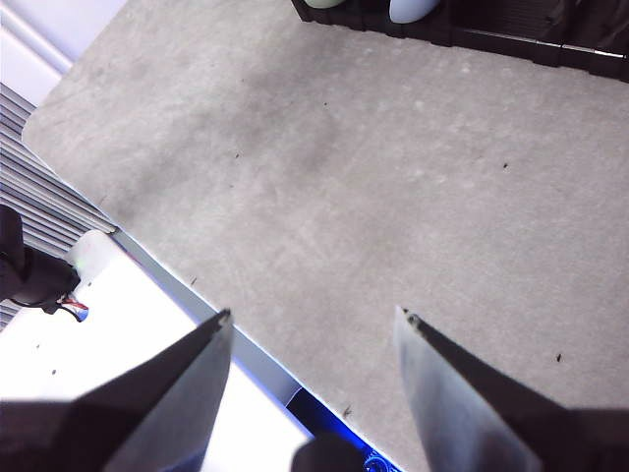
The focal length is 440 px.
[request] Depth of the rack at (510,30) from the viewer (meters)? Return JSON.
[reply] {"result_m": 0.425}
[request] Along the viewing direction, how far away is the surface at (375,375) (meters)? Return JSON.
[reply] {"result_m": 0.357}
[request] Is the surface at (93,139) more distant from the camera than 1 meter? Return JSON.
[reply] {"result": false}
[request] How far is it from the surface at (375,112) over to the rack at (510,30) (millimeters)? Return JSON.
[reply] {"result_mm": 146}
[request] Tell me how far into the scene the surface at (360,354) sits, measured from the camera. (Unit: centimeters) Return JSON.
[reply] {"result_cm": 36.9}
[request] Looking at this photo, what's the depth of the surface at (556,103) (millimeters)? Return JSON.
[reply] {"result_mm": 391}
